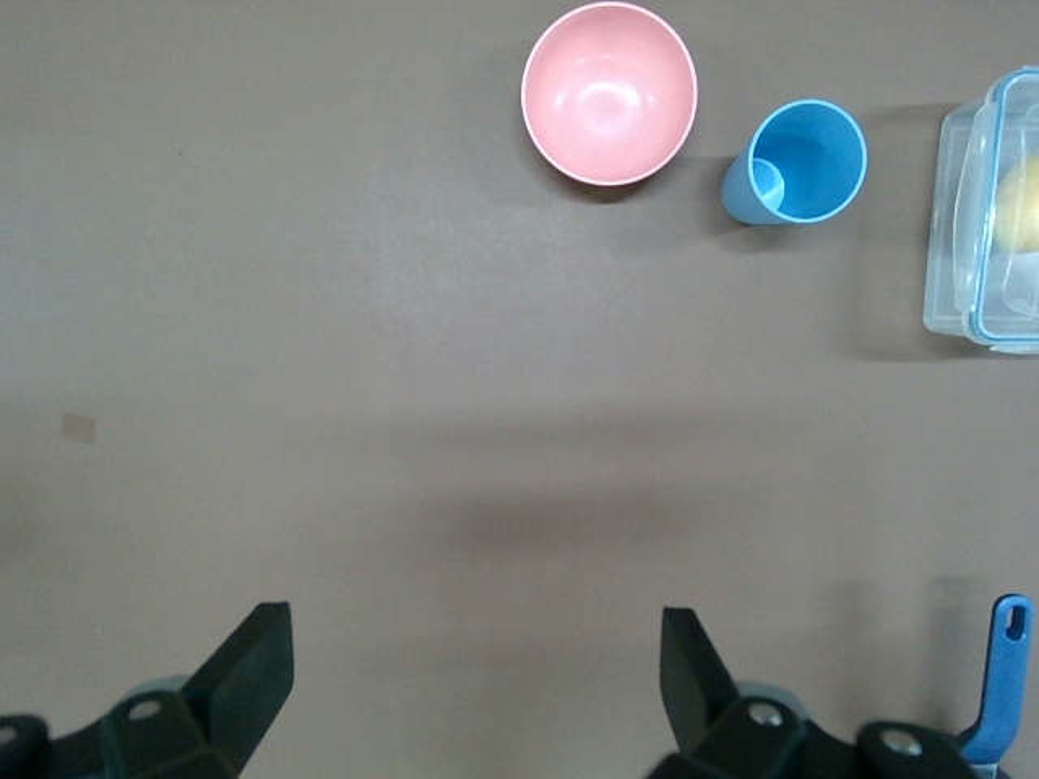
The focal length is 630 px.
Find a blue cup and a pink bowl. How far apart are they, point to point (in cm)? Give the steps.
Blue cup: pixel (799, 171), depth ≈ 50.7 cm
Pink bowl: pixel (607, 93), depth ≈ 51.7 cm
Difference in the image plane ≈ 16.8 cm
Depth difference = 51.7 − 50.7 = 1.0 cm
Distance = √(difference in the image plane² + depth difference²) = √(16.8² + 1.0²) = 16.8 cm
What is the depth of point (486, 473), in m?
0.57
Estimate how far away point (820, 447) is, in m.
0.56
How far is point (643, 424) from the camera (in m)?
0.56
